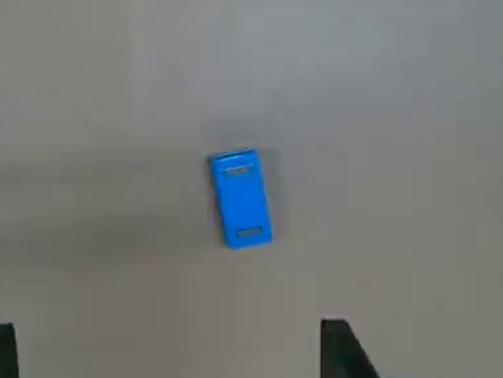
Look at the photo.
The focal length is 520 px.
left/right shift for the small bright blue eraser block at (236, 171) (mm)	46 right
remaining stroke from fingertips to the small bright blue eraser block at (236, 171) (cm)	42.4
